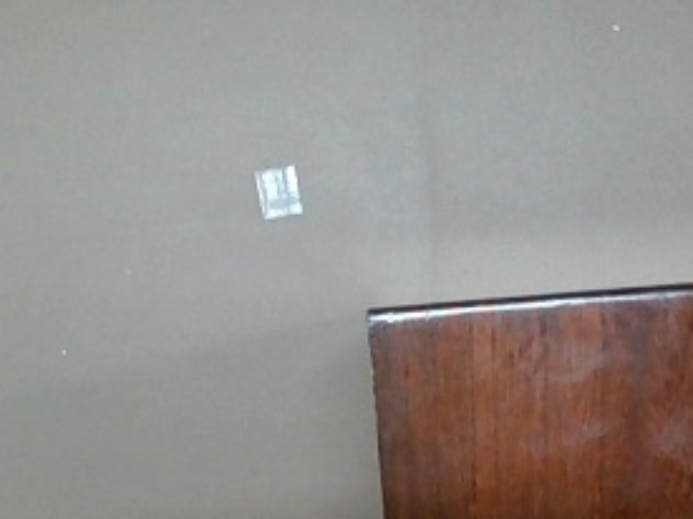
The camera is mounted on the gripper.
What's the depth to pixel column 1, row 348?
24.4in
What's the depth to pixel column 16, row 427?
24.3in
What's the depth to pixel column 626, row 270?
23.5in
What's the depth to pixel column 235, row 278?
24.1in
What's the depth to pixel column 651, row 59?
23.7in
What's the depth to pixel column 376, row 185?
24.0in
